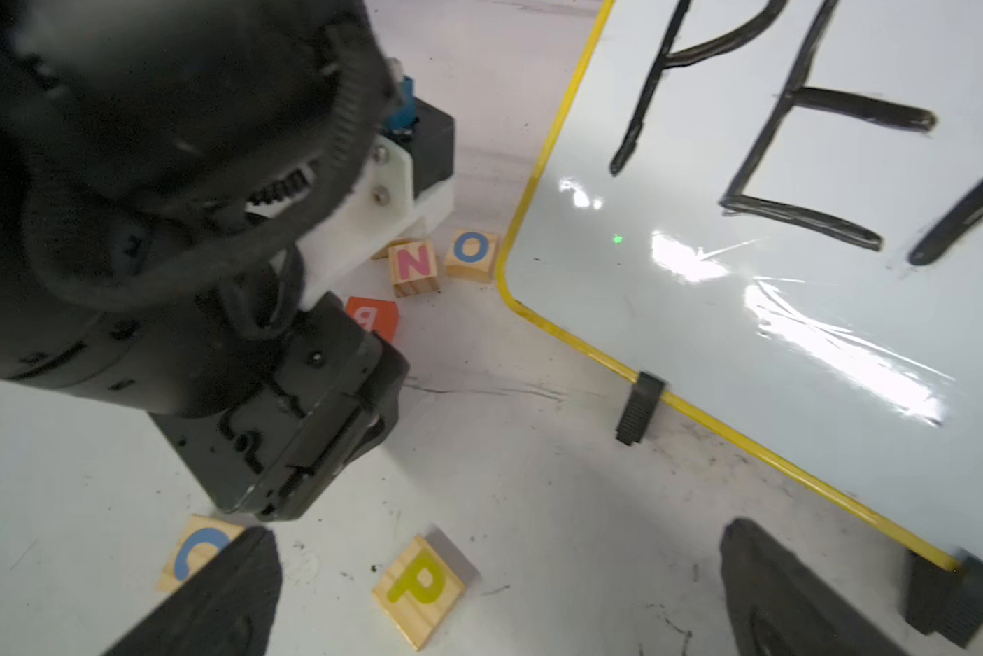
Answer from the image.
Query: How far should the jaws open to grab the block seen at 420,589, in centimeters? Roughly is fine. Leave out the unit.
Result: 3
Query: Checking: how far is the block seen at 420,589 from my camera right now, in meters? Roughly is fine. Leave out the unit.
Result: 0.20
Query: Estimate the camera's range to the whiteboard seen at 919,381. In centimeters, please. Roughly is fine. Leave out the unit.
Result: 20
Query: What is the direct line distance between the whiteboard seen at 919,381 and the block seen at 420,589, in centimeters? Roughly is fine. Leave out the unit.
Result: 23
